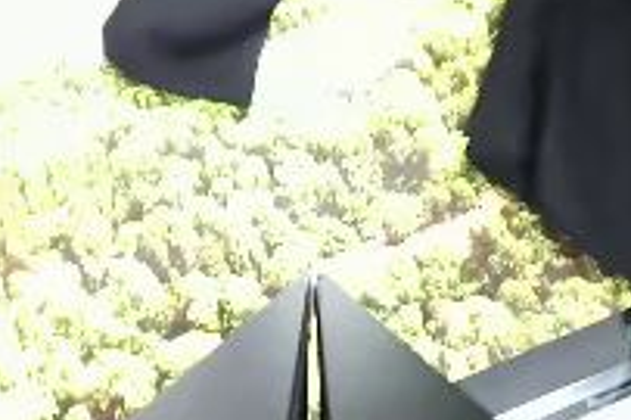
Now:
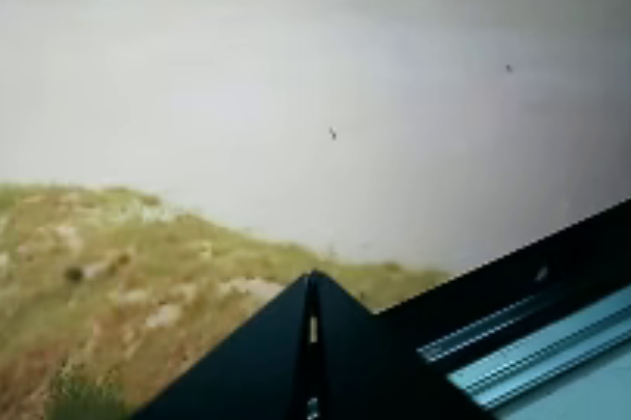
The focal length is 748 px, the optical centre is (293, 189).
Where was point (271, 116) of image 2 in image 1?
[366, 191]
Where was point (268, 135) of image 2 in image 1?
[363, 208]
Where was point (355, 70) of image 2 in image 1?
[441, 151]
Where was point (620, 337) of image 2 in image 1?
out of view
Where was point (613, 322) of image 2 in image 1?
out of view
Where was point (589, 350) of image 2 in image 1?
out of view
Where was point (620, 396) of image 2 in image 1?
out of view
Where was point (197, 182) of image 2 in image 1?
[299, 249]
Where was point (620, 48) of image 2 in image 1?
out of view
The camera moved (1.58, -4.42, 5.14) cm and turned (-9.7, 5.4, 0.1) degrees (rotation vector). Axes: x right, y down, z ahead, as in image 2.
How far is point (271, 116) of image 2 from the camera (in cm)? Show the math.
Match in image 1: (366, 191)
Lens distortion: small
With the camera's turn undone = (366, 191) rotated by (9.7, -5.4, -0.1) degrees = (296, 63)
Shift in y = 63 - 116 = -53 px
Pixels from centre = 63 - 189 = -126 px
Depth = (focal length * move down - pixels from centre * move ahead) / shift = (748 * (-4.42) - (-126) * 5.14) / (-53) = (-3306.16 - (-647.64)) / (-53) = -2658.52 / (-53) = 50.2 cm
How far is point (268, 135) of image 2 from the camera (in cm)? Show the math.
Match in image 1: (363, 208)
Lens distortion: small
With the camera's turn undone = (363, 208) rotated by (9.7, -5.4, -0.1) degrees = (292, 81)
Shift in y = 81 - 135 = -54 px
Pixels from centre = 81 - 189 = -108 px
Depth = (focal length * move down - pixels from centre * move ahead) / shift = (748 * (-4.42) - (-108) * 5.14) / (-54) = (-3306.16 - (-555.12)) / (-54) = -2751.04 / (-54) = 50.9 cm
